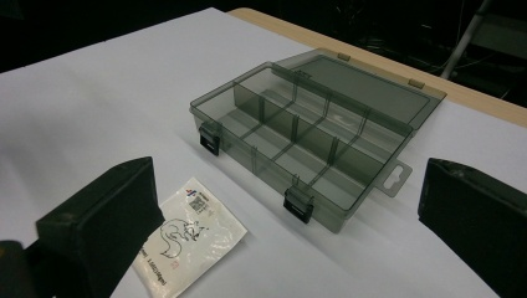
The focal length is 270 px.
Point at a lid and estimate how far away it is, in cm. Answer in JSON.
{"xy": [407, 102], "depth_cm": 34.9}
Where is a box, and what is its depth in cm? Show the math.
Position in the image: (313, 137)
Edge pixels: (219, 87), (409, 173)
Size in the image = √((409 − 219)² + (173 − 87)²) = 209 px
Physical size ≈ 21.6 cm
Distance from the camera = focal length × physical size / size in the image = 270 × 21.6 / 209 = 27.9 cm
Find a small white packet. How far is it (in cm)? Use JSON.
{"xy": [201, 231], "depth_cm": 22.5}
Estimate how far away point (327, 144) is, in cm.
26.9
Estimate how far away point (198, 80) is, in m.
0.398
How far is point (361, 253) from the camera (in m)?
0.220
